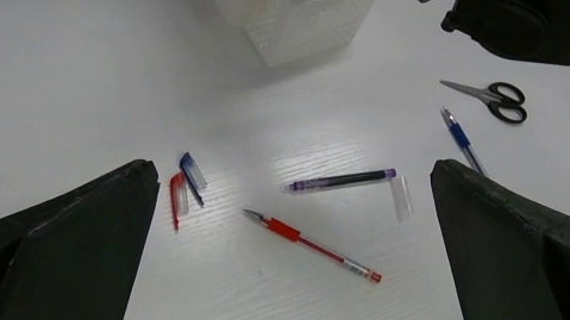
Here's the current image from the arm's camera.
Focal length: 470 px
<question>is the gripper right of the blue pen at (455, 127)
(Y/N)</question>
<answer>N</answer>
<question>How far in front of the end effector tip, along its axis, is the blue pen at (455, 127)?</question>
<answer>The remaining forward travel before the fingers are even with the blue pen at (455, 127) is 245 mm.</answer>
